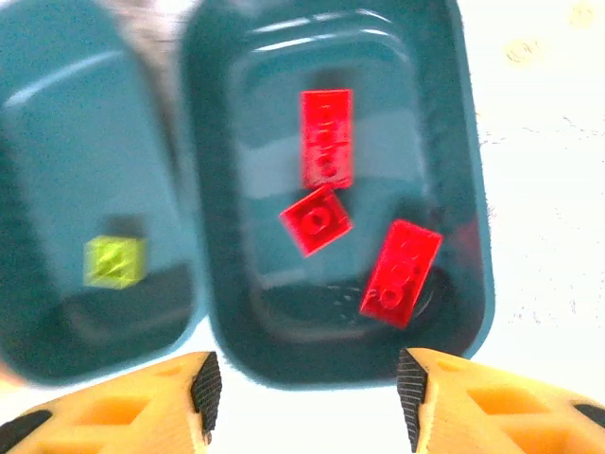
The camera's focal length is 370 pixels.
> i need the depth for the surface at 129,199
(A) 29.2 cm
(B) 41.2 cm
(A)
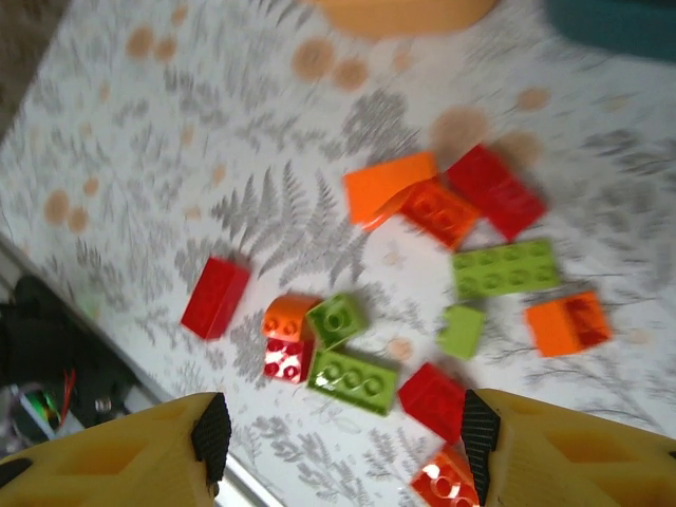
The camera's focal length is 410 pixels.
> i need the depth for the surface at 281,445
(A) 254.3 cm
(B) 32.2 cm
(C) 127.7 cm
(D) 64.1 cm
(B)
